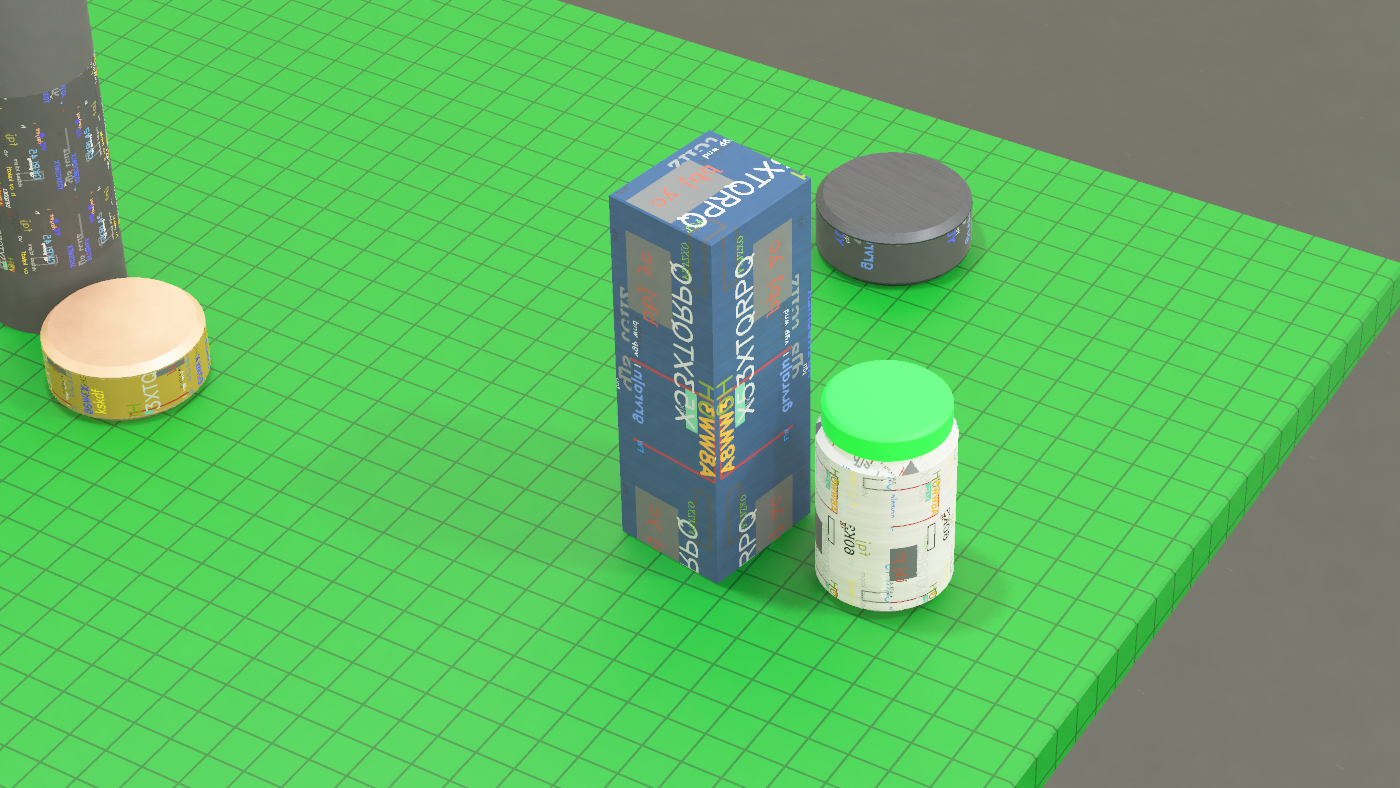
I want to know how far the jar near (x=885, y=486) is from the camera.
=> 1.61 m
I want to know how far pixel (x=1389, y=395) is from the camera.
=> 3.23 m
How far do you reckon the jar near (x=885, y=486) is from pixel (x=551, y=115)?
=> 0.48 m
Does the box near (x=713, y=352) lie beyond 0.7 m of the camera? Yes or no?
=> Yes
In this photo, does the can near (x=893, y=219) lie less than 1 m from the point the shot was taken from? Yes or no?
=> No
